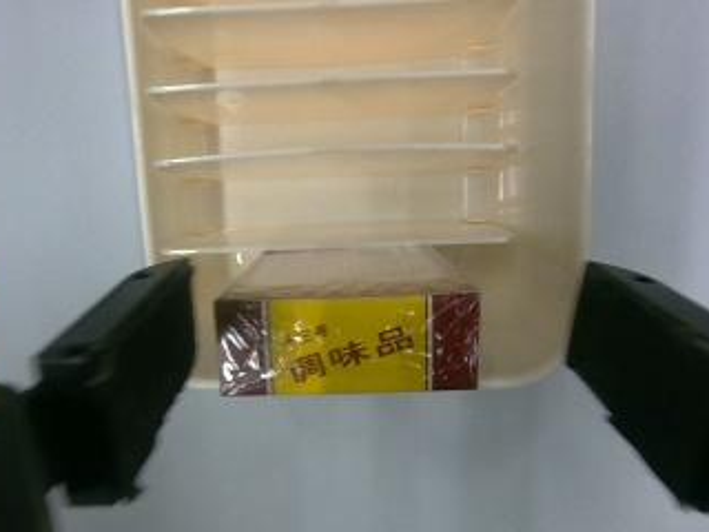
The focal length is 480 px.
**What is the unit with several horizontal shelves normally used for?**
It is normally used for storing and organising items.

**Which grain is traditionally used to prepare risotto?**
Rice

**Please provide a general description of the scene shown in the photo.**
A cream-coloured plastic shelf unit stands against a pale grey-blue background, with a shiny wrapped box in its lowest compartment. The front of the box has a yellow panel with Chinese characters and dark red ends, while the shelves above appear empty. Two dark gripper fingers are visible at the left and right edges.

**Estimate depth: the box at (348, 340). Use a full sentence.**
As far as I can tell, the box at (348, 340) is 107mm from the camera.

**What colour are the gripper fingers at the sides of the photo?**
The gripper fingers are black.

